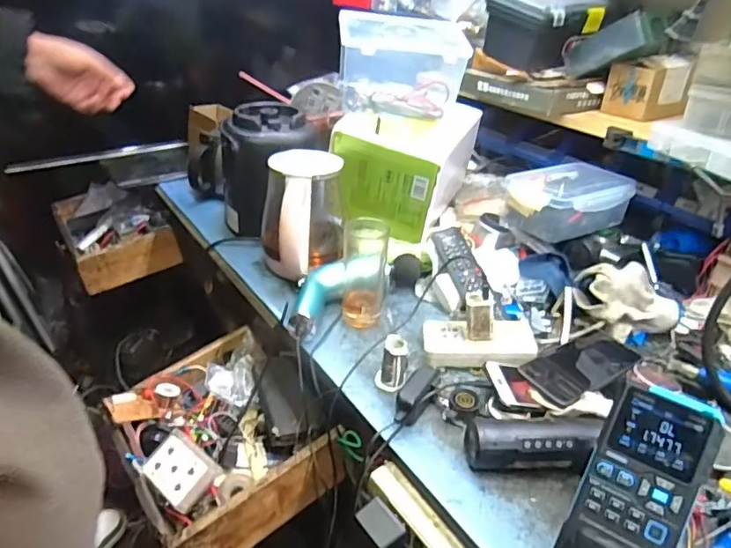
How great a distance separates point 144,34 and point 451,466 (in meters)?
1.572

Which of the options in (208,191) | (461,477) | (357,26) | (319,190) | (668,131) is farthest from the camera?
(208,191)

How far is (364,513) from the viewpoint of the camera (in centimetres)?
58.6

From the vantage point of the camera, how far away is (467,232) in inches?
37.42

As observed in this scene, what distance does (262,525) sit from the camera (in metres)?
0.719

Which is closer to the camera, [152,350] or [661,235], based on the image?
[661,235]

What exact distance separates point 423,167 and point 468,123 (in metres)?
0.187

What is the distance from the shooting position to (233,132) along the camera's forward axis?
98.2cm

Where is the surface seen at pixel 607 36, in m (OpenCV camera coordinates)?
(0.409, -0.402, 0.917)

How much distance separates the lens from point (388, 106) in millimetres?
937

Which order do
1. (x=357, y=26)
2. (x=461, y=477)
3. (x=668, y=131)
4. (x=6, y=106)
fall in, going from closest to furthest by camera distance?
(x=461, y=477)
(x=668, y=131)
(x=357, y=26)
(x=6, y=106)

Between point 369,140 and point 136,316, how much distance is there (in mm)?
1081

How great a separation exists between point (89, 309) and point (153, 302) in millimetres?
177

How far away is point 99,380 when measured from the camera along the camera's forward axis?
162.7 cm

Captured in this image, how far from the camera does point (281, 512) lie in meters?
0.728

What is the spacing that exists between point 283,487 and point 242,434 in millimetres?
115

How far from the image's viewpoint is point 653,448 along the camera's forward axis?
0.472m

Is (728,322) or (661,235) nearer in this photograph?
(728,322)

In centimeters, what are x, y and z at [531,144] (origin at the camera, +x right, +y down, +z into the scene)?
(35.0, -27.4, 114.1)

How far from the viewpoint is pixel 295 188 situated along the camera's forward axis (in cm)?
81.8

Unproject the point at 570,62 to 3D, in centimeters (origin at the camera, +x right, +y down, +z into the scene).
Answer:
(36.9, -38.2, 97.6)

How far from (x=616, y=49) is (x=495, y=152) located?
1.171ft

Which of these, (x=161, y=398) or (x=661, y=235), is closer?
(x=161, y=398)
